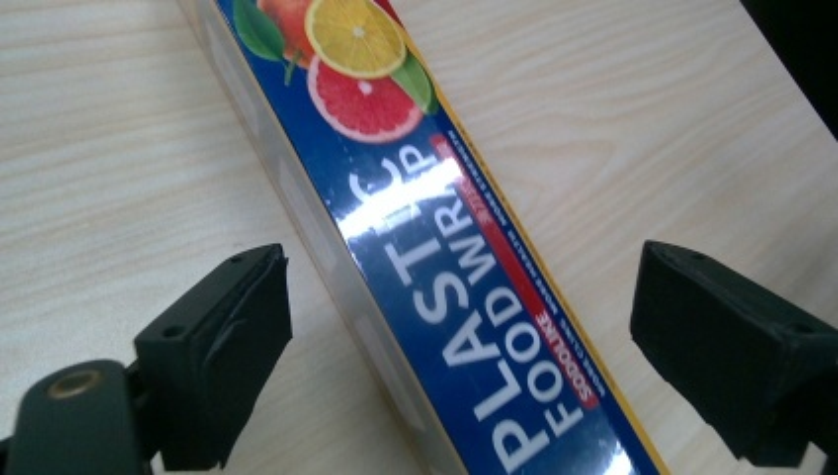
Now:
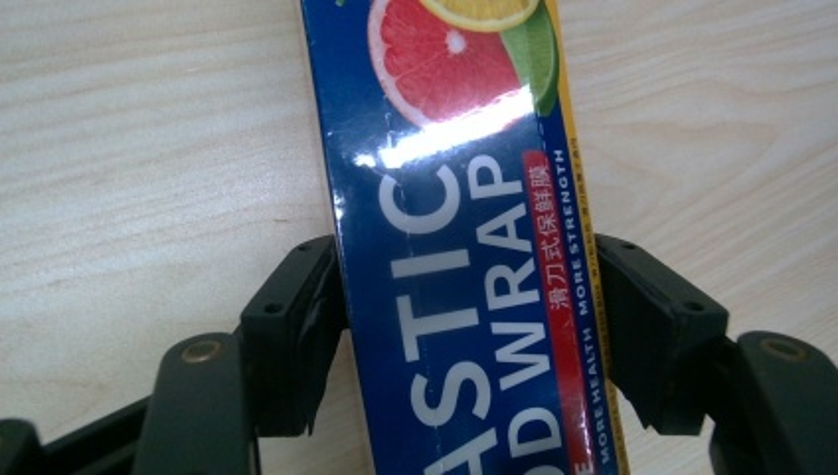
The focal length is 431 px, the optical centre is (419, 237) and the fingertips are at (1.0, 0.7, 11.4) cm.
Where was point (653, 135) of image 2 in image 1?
[522, 155]
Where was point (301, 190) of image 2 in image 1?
[253, 220]
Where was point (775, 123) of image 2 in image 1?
[611, 138]
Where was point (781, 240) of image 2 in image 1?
[639, 220]
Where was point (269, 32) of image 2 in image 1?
[217, 109]
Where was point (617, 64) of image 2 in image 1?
[485, 108]
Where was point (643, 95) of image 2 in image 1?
[509, 128]
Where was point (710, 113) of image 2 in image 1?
[561, 136]
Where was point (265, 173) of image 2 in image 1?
[223, 209]
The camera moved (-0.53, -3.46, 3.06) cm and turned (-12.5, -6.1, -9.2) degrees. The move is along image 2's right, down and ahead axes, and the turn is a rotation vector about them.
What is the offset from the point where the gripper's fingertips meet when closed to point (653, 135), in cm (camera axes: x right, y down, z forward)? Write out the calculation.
In image 1: (522, 155)
Lens distortion: small
With the camera's turn undone = (522, 155) rotated by (12.5, 6.1, 9.2) degrees = (602, 71)
Disparity in y = 71 − 135 = -64 px
Pixels from centre = 71 − 237 = -166 px
Depth = (focal length × move down − pixels from centre × move ahead) / disparity = (431 × (-3.46) − (-166) × 3.06) / (-64) = (-1491.26 − (-507.96)) / (-64) = -983.3 / (-64) = 15.4 cm
Right of the camera = (x − centre x) × depth / focal length = (653 − 419) × 15.4 / 431 = 8.4 cm
Down from the camera = (y − centre y) × depth / focal length = (135 − 237) × 15.4 / 431 = -3.6 cm
From the fingertips = (right, down, depth) − fingertips = (8.4, -3.6, 15.4) − (1.0, 0.7, 11.4) = (7.4, -4.3, 4.0) cm
Between the fingers? no
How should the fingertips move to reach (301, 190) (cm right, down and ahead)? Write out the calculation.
In image 1: (253, 220)
Lens distortion: small
With the camera's turn undone = (253, 220) rotated by (12.5, 6.1, 9.2) degrees = (311, 103)
Disparity in y = 103 − 190 = -87 px
Pixels from centre = 103 − 237 = -134 px
Depth = (focal length × move down − pixels from centre × move ahead) / disparity = (431 × (-3.46) − (-134) × 3.06) / (-87) = (-1491.26 − (-410.04)) / (-87) = -1081.22 / (-87) = 12.4 cm
Right of the camera = (x − centre x) × depth / focal length = (301 − 419) × 12.4 / 431 = -3.4 cm
Down from the camera = (y − centre y) × depth / focal length = (190 − 237) × 12.4 / 431 = -1.4 cm
From the fingertips = (right, down, depth) − fingertips = (-3.4, -1.4, 12.4) − (1.0, 0.7, 11.4) = (-4.4, -2.1, 1.0) cm
Between the fingers? no
